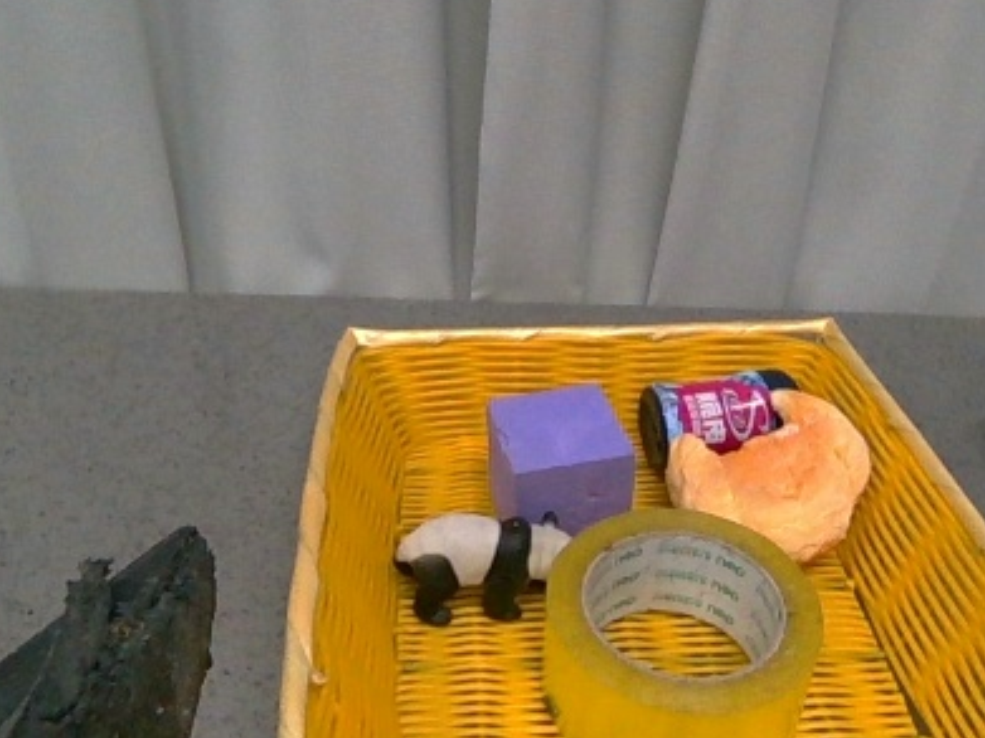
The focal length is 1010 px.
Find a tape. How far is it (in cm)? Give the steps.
Location: (668, 731)
Opposite edges: (545, 631), (809, 671)
Span in the image = √((809 - 545)² + (671 - 631)²) = 267 px
True span ≈ 10.0 cm
Depth = focal length · true span / span in the image = 1010 · 10.0 / 267 = 37.8 cm
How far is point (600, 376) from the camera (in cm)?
56.4
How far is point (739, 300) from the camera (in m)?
0.719
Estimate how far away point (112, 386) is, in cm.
60.3
